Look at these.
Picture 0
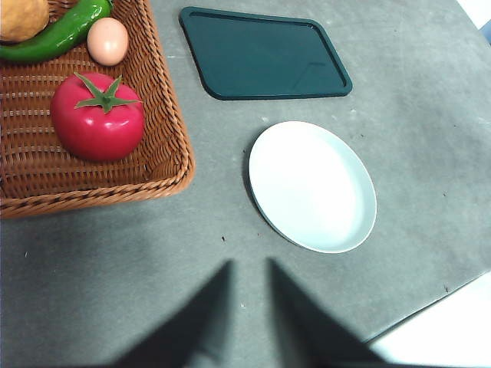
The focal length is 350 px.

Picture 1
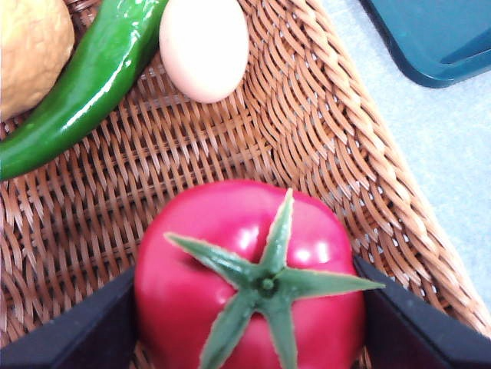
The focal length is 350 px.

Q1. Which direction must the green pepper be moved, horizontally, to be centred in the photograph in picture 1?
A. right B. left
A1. A

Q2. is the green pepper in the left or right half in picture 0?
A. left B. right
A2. A

